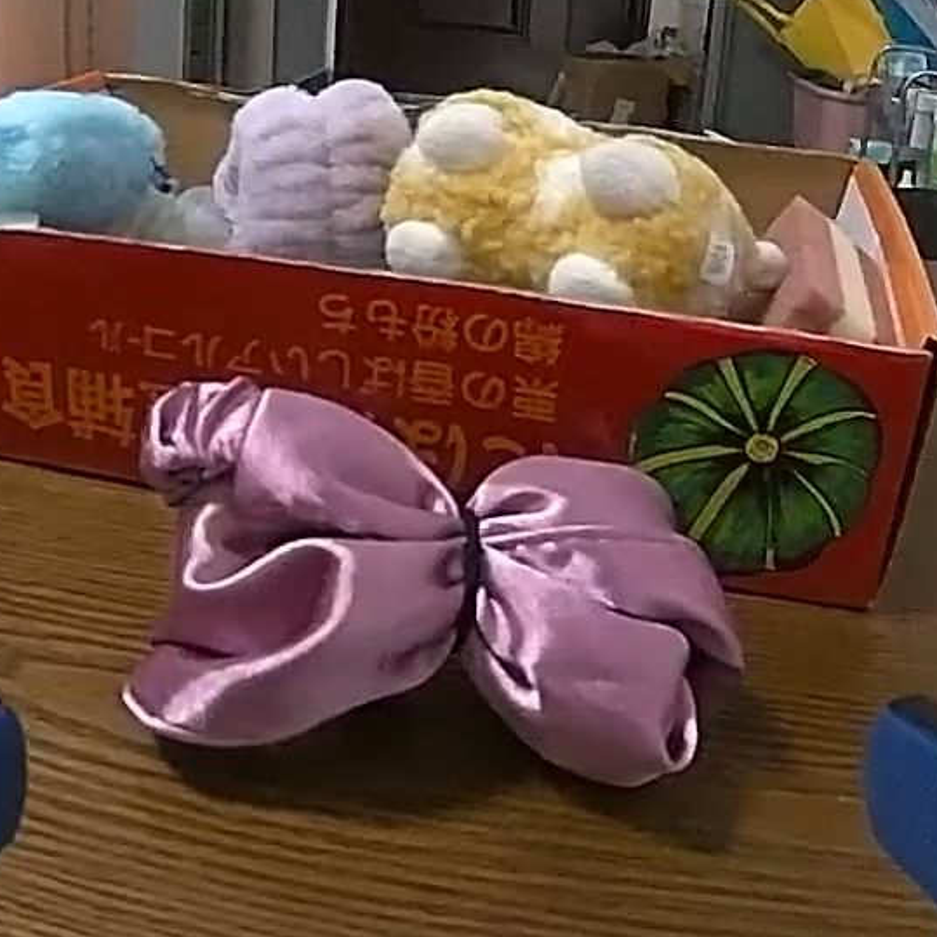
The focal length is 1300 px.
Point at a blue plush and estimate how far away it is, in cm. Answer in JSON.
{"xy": [84, 162], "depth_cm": 36.9}
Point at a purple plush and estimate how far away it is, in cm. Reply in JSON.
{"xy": [306, 162], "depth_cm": 37.2}
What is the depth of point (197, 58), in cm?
372.5
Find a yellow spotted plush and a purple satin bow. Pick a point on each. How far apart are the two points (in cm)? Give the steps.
Yellow spotted plush: at (499, 193), depth ~ 32.9 cm
Purple satin bow: at (336, 578), depth ~ 22.7 cm
Gap across the image ~ 9.0 cm
Depth gap = 32.9 - 22.7 = 10.2 cm
Distance = sqrt(gap across the image**2 + depth gap**2) = sqrt(9.0**2 + 10.2**2) = 13.6 cm
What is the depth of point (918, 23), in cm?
224.9
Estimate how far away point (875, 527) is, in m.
0.302
